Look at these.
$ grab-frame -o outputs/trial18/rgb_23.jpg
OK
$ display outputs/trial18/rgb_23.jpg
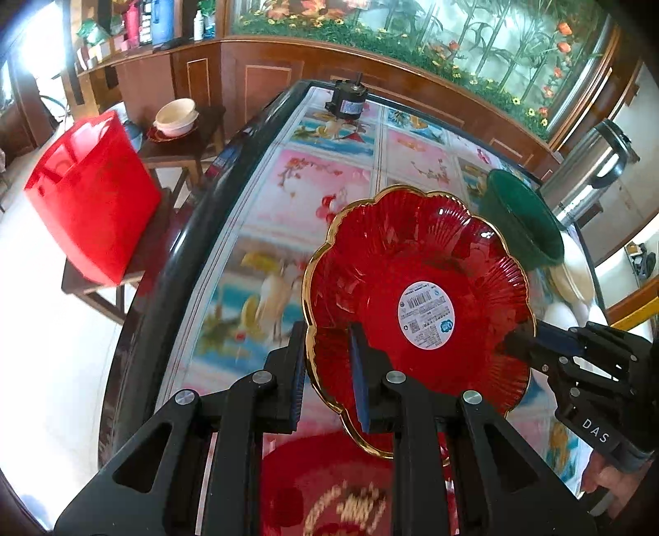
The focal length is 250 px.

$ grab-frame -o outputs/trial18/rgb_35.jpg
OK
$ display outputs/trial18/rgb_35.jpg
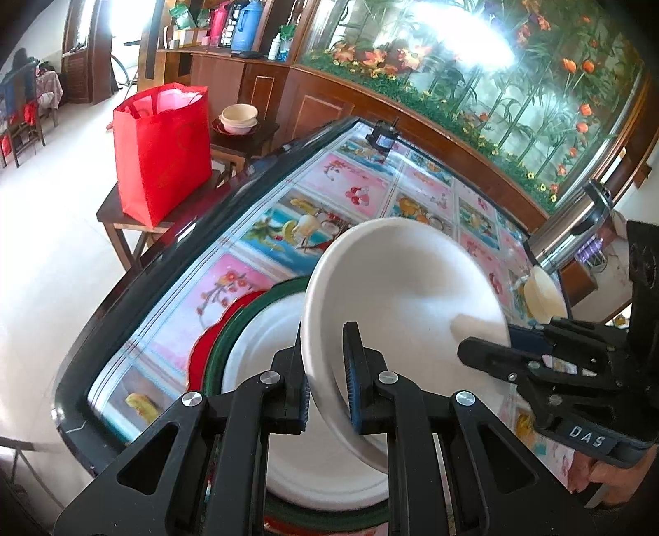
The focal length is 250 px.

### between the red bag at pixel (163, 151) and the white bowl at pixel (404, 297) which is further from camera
red bag

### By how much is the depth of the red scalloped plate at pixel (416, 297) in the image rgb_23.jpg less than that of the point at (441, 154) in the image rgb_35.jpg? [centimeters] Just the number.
97.9

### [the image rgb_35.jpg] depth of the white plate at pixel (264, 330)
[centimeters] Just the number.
14.6

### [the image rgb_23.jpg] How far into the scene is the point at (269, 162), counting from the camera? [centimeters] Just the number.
29.5

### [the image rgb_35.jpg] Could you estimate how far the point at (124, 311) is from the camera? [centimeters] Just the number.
17.5

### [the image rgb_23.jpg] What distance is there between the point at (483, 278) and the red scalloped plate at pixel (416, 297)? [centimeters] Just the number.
6.0

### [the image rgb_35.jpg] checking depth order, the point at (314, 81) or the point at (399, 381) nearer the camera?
point at (399, 381)

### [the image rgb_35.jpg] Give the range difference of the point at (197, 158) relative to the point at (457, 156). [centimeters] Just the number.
-56.8

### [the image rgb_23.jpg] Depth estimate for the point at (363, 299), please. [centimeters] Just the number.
14.3

